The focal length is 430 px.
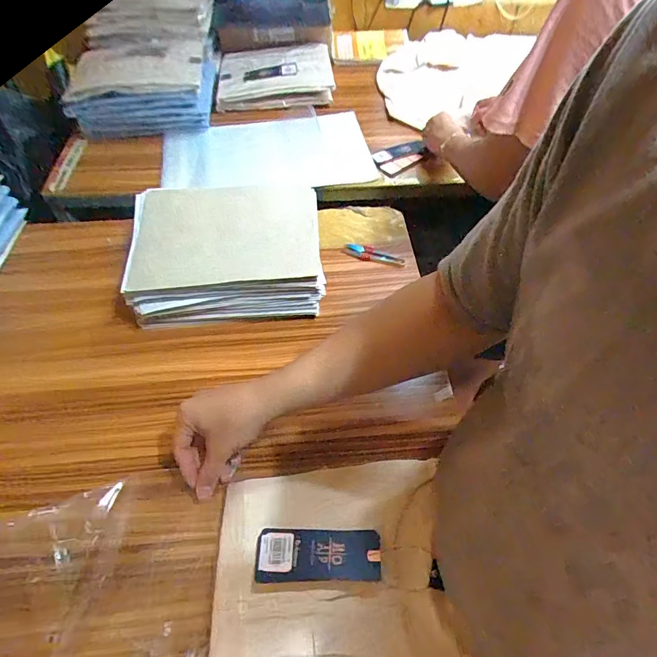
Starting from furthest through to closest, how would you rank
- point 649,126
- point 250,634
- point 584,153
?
point 250,634 → point 584,153 → point 649,126

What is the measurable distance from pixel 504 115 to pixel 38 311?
0.668 meters

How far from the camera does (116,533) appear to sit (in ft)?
1.496

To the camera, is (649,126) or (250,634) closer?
(649,126)

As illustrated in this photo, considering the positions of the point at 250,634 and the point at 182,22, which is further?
the point at 182,22

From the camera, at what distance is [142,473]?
492 mm

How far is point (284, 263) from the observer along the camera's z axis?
0.576 m

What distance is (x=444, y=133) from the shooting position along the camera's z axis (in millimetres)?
797

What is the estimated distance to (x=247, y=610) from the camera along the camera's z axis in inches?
15.61

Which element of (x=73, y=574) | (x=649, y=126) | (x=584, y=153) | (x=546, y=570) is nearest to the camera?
(x=649, y=126)

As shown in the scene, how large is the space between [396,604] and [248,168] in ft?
2.728

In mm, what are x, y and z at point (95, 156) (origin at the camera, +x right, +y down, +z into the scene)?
(-439, -324, 807)

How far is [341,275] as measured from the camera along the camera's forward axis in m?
0.677

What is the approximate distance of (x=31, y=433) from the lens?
0.513 meters

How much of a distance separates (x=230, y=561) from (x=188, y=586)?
5.5 centimetres

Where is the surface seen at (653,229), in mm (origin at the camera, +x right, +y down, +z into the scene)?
(136, -42, 179)

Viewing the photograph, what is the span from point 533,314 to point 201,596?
0.410 meters

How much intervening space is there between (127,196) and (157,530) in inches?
22.77

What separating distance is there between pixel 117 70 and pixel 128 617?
819mm

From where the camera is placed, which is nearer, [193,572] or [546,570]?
[546,570]

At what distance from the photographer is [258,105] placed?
3.010 ft

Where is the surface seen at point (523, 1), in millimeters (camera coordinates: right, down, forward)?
(522, -875, 1144)

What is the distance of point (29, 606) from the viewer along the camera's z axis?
418mm
